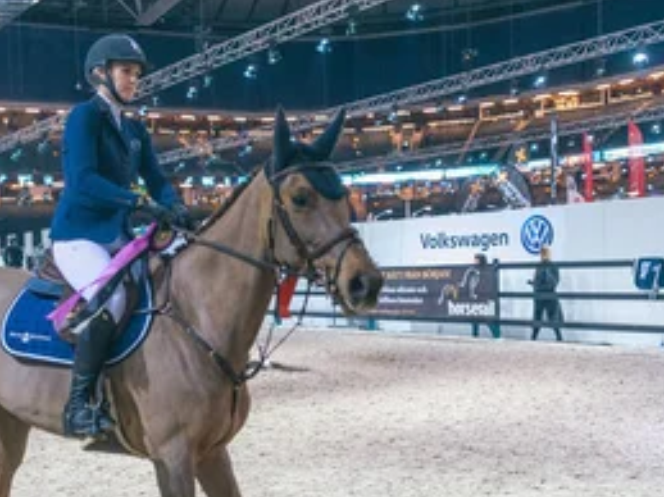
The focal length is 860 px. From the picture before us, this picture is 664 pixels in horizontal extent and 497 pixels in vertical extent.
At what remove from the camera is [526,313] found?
52.9ft

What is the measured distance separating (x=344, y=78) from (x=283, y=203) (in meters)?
42.1

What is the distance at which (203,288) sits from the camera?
3.32 metres

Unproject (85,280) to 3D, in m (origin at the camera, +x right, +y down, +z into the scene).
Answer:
(-0.99, 0.12, 3.37)

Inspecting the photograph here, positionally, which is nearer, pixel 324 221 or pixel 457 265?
pixel 324 221

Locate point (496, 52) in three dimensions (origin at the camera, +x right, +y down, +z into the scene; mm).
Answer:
(6978, -8578, 41852)

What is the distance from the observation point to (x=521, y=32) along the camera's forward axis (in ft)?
136

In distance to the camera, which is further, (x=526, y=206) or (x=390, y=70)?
(x=390, y=70)

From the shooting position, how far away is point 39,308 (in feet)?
11.8

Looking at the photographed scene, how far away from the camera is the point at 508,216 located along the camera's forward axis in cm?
1685

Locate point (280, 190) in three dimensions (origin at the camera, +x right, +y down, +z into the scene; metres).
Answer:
(-0.19, -0.20, 3.14)

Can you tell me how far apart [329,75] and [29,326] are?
41.8 meters

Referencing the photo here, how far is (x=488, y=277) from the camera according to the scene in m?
16.0

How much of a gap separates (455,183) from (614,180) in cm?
849

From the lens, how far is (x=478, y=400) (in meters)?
9.14

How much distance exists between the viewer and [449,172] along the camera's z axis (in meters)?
43.2

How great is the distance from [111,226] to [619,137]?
1547 inches

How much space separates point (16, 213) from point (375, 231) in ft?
89.7

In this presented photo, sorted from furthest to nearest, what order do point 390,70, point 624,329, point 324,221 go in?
point 390,70, point 624,329, point 324,221

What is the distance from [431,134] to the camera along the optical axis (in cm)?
4591

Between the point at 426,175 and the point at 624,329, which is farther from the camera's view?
the point at 426,175

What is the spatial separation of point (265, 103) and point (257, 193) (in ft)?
140

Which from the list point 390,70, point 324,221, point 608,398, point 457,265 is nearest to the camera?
point 324,221
